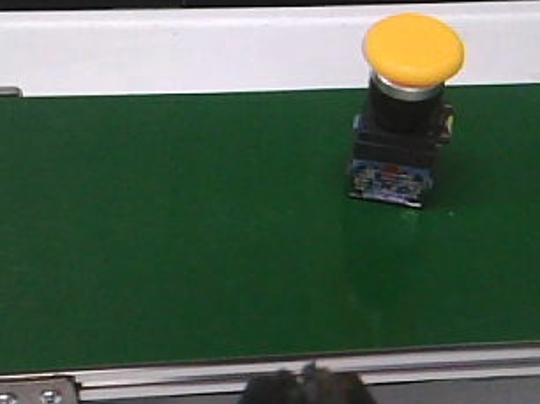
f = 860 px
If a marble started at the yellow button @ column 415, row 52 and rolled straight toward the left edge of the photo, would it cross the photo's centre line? Yes.
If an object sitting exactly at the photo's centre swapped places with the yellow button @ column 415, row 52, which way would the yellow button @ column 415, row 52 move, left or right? Left.
